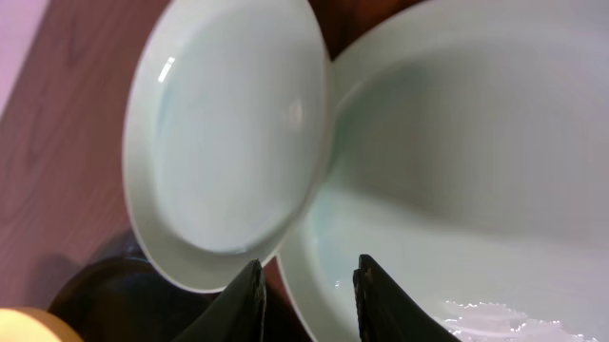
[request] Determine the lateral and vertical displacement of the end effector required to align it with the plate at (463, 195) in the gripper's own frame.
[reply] 0.073 meters right and 0.003 meters up
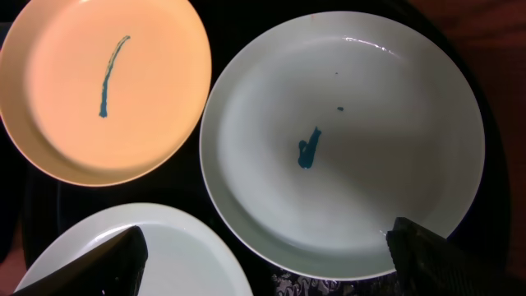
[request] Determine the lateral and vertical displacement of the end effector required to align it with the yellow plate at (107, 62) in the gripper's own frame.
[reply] 0.137 meters left and 0.041 meters up
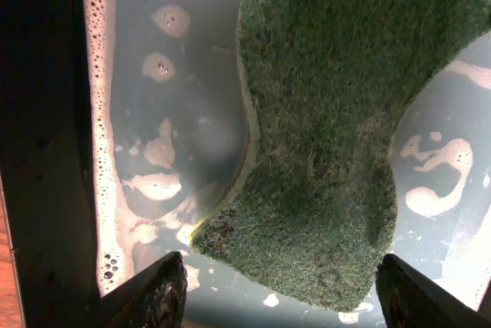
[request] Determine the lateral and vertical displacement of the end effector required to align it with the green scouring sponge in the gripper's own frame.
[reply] 0.019 meters right and 0.061 meters up
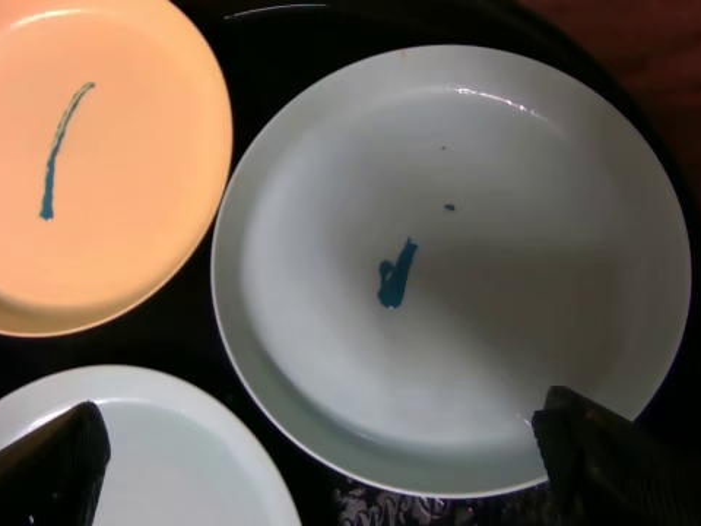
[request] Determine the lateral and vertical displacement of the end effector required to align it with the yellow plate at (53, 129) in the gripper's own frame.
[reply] 0.136 meters left and 0.031 meters up
